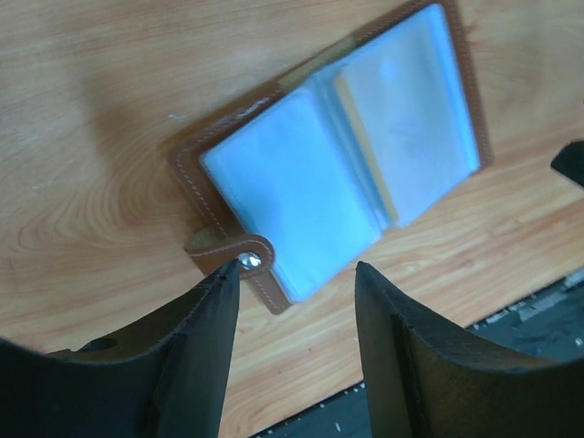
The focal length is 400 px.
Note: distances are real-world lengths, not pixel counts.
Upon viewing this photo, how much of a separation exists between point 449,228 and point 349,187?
93mm

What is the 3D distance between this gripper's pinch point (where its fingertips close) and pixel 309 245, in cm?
4.6

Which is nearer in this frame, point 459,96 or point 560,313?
point 459,96

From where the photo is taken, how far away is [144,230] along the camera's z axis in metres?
0.176

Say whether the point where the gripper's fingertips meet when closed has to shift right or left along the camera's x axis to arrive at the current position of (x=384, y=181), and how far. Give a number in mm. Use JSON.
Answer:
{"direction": "right", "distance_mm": 46}

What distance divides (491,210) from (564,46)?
0.351 ft

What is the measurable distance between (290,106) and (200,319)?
108 millimetres

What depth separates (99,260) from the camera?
173 millimetres

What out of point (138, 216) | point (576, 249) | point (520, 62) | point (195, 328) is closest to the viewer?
point (195, 328)

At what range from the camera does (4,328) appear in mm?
167

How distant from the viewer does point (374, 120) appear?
18.8 cm

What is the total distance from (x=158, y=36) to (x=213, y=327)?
0.114 meters

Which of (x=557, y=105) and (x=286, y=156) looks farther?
(x=557, y=105)

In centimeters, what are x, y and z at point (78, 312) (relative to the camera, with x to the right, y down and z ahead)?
(-9.6, 4.2, 17.7)

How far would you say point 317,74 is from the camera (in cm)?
17.2

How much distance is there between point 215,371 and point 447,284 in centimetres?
20.7

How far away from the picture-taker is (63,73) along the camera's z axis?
0.474 ft

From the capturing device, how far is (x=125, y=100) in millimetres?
155

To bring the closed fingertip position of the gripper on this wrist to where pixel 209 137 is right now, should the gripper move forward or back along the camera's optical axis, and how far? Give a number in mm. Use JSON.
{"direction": "forward", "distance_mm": 19}

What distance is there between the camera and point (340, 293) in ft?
0.765

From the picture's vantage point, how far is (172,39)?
0.505 ft

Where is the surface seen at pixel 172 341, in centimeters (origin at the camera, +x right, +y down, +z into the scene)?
(-2.3, 2.4, 7.6)

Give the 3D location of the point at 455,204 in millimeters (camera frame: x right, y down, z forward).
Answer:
(103, -9, 245)

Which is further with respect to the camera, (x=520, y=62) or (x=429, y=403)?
(x=520, y=62)

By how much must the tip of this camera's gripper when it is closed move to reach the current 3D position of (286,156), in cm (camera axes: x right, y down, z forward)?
(-0.4, -4.6, 2.5)

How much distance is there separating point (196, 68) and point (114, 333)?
4.56 inches

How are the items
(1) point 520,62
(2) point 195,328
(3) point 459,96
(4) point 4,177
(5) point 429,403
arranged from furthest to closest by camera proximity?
(1) point 520,62, (3) point 459,96, (4) point 4,177, (2) point 195,328, (5) point 429,403
